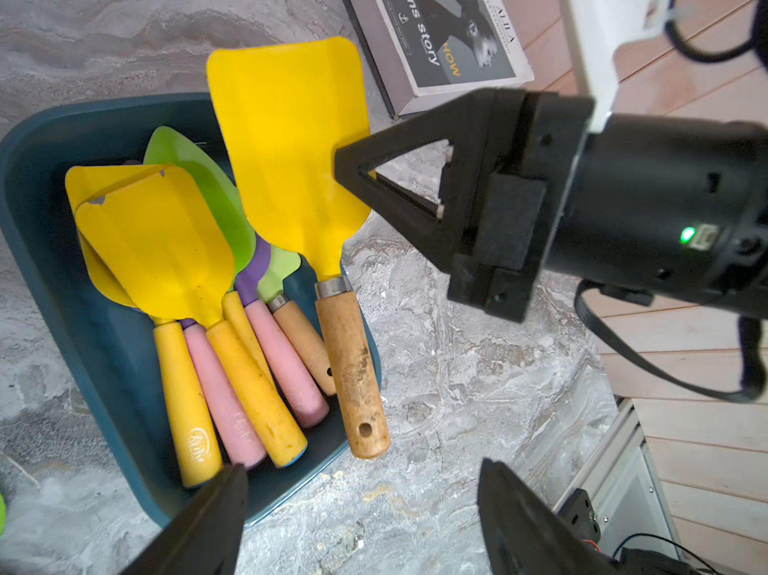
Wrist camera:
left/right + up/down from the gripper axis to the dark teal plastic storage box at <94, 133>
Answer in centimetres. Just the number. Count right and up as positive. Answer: [-15.9, 7.9]
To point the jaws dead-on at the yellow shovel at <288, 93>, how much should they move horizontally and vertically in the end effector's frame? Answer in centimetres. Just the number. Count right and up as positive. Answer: [-3.2, 9.6]
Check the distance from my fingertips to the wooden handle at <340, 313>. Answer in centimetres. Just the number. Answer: 7.7
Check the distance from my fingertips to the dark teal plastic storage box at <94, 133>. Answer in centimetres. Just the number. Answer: 23.2
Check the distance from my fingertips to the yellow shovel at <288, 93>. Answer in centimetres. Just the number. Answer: 14.1
